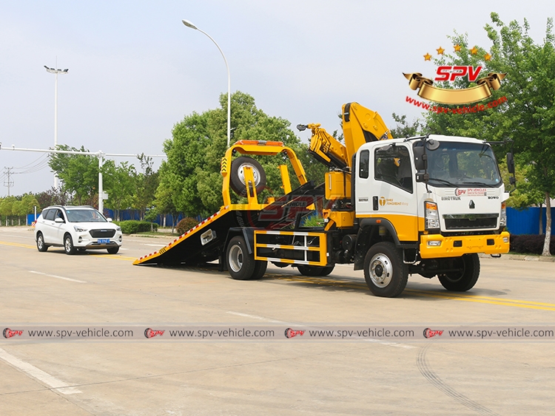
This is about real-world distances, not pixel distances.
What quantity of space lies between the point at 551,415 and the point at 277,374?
8.12 ft

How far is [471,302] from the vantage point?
36.7 feet

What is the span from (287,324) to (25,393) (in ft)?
13.5

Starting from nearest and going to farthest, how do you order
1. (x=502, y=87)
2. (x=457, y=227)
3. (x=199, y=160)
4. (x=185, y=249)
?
(x=457, y=227) < (x=185, y=249) < (x=502, y=87) < (x=199, y=160)

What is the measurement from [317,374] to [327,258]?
6.65 metres

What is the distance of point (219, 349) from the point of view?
7516 mm

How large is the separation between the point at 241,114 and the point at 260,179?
25871 millimetres

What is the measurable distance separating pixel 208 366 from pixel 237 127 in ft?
114

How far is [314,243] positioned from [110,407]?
327 inches

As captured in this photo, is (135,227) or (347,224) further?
(135,227)

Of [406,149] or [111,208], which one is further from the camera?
[111,208]

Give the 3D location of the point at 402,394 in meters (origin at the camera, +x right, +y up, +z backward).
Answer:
(1.07, -1.59, -5.71)

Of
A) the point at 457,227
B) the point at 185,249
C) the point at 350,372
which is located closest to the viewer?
the point at 350,372

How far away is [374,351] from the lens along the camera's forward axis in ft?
24.4

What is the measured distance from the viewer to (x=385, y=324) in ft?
29.7

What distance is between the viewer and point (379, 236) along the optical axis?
12.2 meters

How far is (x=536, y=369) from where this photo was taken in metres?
6.54

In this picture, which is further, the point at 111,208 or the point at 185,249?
the point at 111,208

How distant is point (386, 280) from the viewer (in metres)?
11.6

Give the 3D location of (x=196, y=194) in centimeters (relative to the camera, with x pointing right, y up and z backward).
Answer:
(-512, 84, -4225)

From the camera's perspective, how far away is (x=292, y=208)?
1442 centimetres

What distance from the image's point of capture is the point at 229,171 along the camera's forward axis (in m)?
15.8

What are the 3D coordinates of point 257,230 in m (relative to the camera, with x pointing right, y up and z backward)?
(-0.44, -0.51, -14.83)
